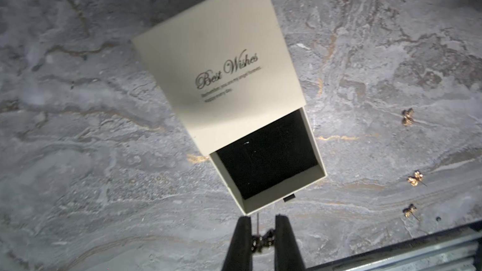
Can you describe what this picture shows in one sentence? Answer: An open cream box with a dark lining sits on a grey marbled surface, with a few small gold-coloured pieces to the right and dark gripper fingers at the bottom.
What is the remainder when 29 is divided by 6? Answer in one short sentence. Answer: The remainder is 5.
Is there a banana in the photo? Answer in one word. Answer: No
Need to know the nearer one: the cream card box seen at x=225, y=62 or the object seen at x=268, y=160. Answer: The nearer one is the cream card box.
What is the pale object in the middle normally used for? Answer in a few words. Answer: Holding a small gift
